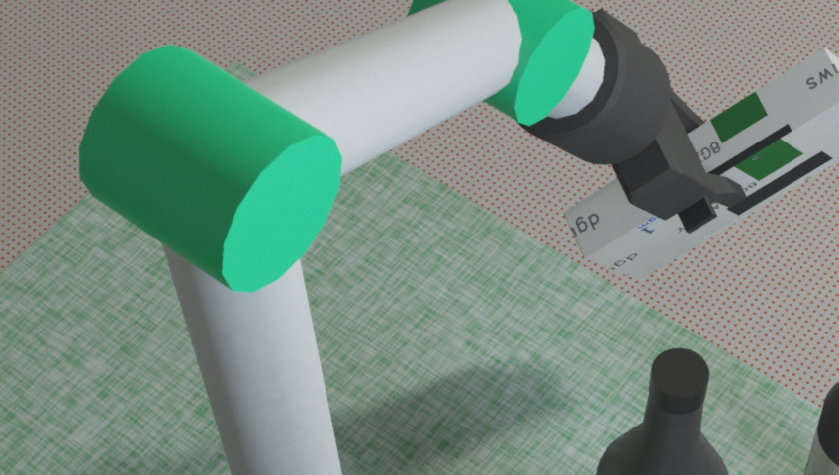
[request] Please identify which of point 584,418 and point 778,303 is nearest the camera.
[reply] Point 584,418 is in front.
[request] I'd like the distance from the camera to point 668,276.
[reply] Somewhere near 2.32 m.
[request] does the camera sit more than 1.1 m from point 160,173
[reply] No
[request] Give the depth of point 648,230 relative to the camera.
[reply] It's 1.19 m away.
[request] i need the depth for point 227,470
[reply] About 1.29 m.
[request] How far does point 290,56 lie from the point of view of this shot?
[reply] Its depth is about 2.56 m.
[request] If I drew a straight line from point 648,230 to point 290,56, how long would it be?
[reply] It comes to 1.42 m.
